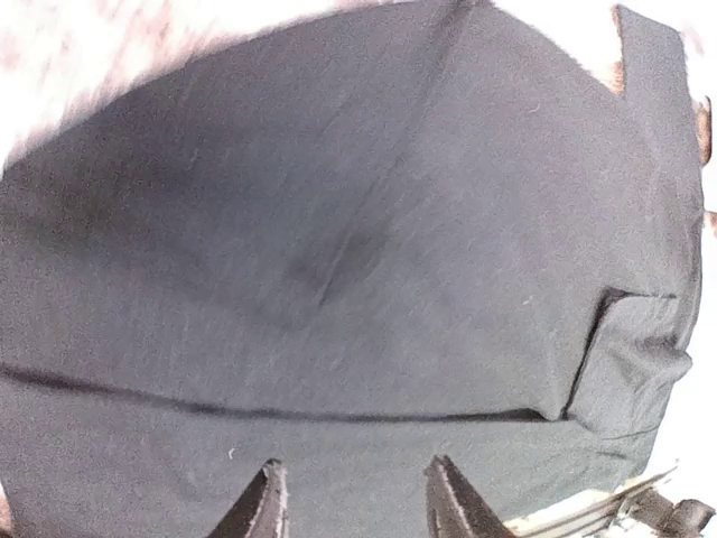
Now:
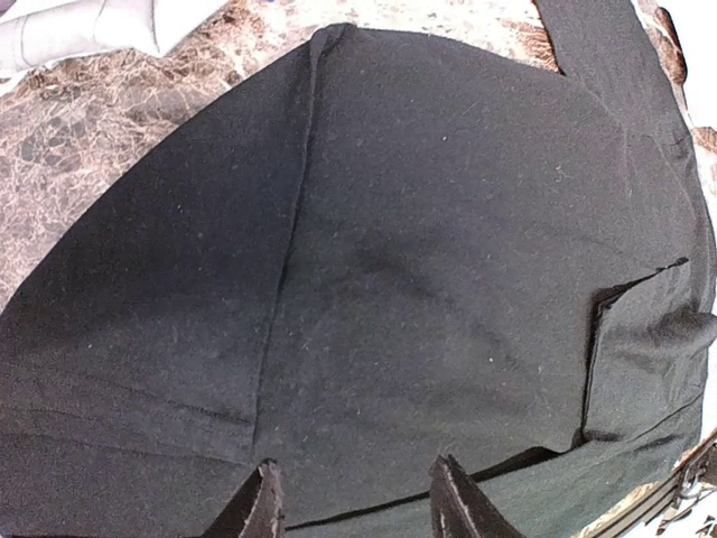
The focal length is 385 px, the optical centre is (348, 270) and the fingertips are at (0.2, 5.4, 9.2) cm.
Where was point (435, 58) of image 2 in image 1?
[541, 50]
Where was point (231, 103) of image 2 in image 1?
[378, 23]
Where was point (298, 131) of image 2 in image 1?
[425, 72]
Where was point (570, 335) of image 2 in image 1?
[580, 314]
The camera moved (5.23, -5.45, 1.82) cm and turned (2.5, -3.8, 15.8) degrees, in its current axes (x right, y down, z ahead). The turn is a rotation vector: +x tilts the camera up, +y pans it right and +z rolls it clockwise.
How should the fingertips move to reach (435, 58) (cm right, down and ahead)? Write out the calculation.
Match in image 1: (541, 50)
Lens distortion: too large to triangulate
Estimated depth: about 20.2 cm
Right of the camera: about 5.2 cm
Down from the camera: about -12.6 cm
Offset = (right, down, depth) - fingertips = (5.2, -12.6, 20.2) - (0.2, 5.4, 9.2) = (5.0, -18.0, 11.0) cm
Is that point where the fingertips would close? no
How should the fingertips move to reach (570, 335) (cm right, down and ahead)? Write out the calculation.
Match in image 1: (580, 314)
Lens distortion: too large to triangulate
Estimated depth: about 24.2 cm
Right of the camera: about 16.0 cm
Down from the camera: about 4.7 cm
Offset = (right, down, depth) - fingertips = (16.0, 4.7, 24.2) - (0.2, 5.4, 9.2) = (15.8, -0.7, 15.0) cm
Is that point where the fingertips would close? no
